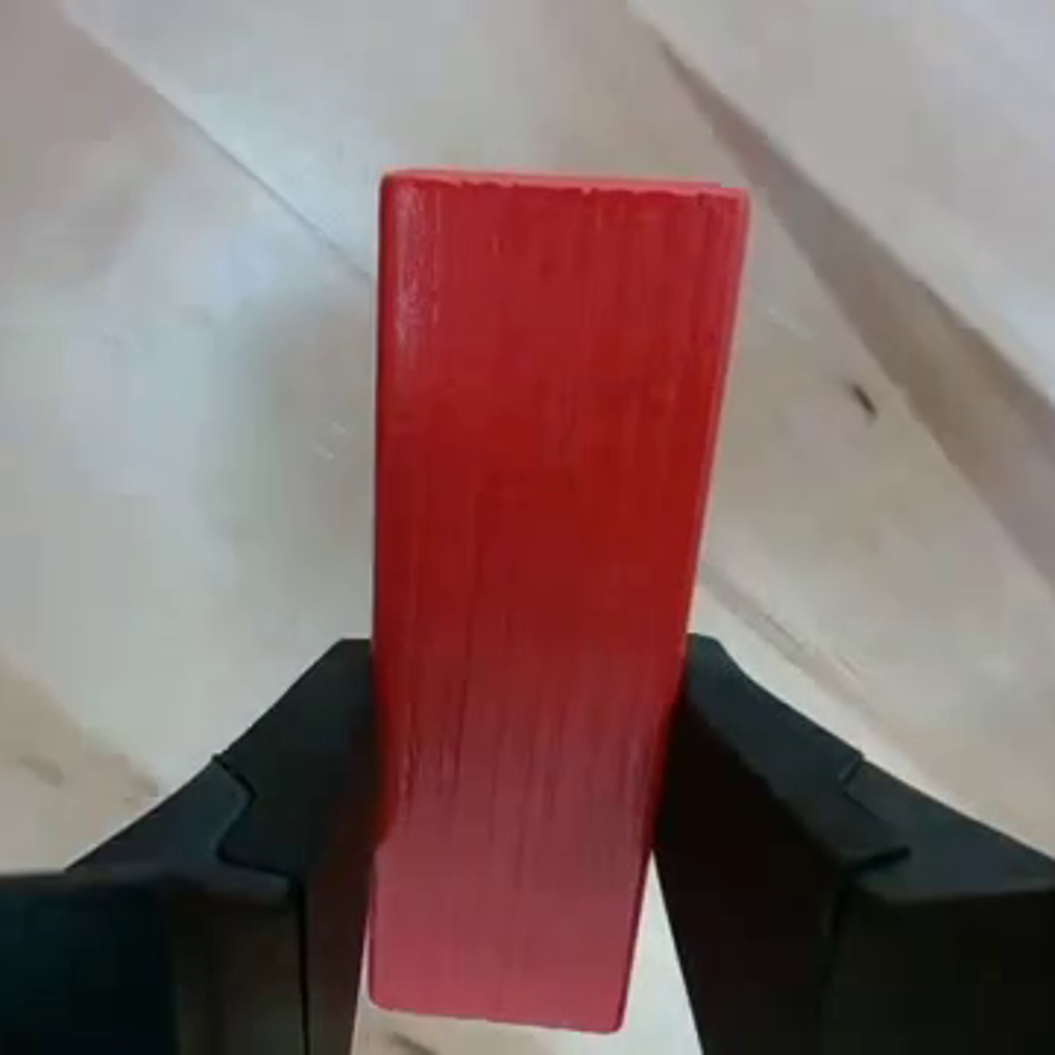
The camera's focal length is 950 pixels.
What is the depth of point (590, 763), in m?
0.088
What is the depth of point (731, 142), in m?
0.120
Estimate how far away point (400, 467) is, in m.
0.081
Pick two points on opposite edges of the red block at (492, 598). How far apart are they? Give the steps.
Real span ≈ 2.7 cm
Endpoints: (376, 593), (686, 609)
Span in pixels = sqrt((686 - 376)^2 + (609 - 593)^2) = 310 px
